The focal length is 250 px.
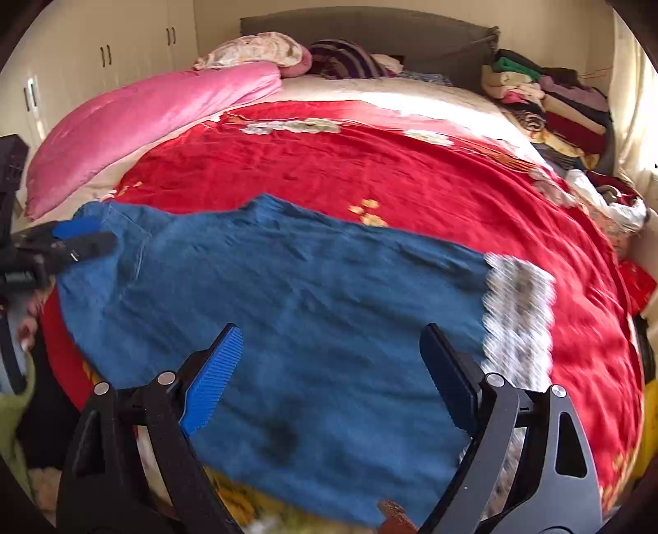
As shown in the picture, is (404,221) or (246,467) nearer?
(246,467)

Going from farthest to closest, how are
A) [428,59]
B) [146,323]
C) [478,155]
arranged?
[428,59] → [478,155] → [146,323]

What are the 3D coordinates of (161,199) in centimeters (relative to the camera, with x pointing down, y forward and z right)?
(-9.0, 29.3, -23.4)

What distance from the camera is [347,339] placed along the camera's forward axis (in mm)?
157

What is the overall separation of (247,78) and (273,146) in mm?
631

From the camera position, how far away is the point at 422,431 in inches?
4.58

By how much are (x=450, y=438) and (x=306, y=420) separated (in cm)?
8.7

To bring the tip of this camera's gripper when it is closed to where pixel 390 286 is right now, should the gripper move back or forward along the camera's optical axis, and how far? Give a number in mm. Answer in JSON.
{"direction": "forward", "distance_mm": 49}

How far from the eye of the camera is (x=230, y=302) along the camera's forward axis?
0.176 m

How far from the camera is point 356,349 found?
153 mm

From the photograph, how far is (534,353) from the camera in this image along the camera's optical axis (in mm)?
132

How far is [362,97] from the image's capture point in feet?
2.345

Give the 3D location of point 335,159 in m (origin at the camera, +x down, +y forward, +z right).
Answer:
(-0.146, 0.338, 0.011)

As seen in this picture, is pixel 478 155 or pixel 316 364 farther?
pixel 478 155

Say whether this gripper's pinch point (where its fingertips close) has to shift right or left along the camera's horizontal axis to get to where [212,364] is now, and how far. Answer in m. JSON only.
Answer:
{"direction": "left", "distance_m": 0.043}

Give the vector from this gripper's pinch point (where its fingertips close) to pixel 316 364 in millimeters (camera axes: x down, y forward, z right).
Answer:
(26, 19, -8)

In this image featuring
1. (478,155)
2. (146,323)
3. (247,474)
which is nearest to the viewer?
(247,474)

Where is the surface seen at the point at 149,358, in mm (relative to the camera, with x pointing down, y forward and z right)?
(73, 148, -137)

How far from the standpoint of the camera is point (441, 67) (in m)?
1.297

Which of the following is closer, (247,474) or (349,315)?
(247,474)

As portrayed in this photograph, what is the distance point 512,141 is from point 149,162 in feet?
2.866

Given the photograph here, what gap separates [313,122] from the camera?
0.472m

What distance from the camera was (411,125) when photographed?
475mm

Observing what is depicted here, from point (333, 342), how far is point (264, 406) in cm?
6.0

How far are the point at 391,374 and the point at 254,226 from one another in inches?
6.73

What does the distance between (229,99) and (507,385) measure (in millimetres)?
959

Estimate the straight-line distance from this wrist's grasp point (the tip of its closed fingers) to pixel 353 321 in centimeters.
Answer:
3.9
